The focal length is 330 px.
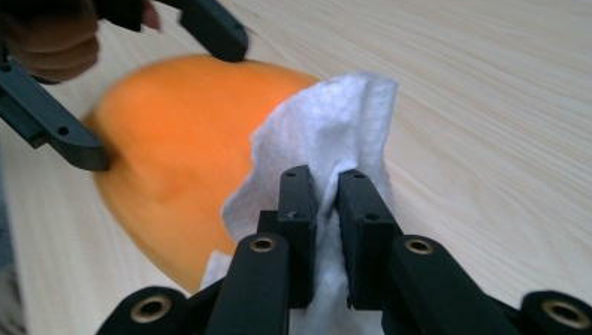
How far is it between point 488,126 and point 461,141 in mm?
25

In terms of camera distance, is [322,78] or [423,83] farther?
[322,78]

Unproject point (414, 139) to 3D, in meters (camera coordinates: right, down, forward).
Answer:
(0.083, -0.019, 0.228)

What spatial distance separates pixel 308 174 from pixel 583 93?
255 millimetres

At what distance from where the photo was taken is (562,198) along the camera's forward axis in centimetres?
18.7

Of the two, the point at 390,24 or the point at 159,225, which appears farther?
the point at 390,24

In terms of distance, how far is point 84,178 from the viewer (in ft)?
0.796

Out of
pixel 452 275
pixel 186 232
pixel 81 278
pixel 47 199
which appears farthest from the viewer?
pixel 47 199

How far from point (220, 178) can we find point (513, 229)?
0.162 meters

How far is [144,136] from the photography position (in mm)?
134

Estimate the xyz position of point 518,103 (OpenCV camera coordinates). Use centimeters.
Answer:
(16.2, -4.6, 23.9)

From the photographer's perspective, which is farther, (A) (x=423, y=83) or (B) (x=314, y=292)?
(A) (x=423, y=83)

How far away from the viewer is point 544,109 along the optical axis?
23.2 centimetres

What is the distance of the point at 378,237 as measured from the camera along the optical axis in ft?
0.236

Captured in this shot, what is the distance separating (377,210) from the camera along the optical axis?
76 millimetres

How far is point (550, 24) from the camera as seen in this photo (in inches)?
11.75

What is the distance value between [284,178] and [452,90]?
21.7 centimetres

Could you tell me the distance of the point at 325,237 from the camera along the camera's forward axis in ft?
0.302

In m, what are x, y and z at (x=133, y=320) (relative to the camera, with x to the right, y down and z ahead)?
(-0.026, 0.024, 0.051)

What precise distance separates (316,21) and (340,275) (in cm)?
33.2

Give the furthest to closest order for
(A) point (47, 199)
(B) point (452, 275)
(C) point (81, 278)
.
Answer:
1. (A) point (47, 199)
2. (C) point (81, 278)
3. (B) point (452, 275)

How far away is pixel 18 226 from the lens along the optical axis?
0.719ft

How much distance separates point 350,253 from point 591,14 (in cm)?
37.5
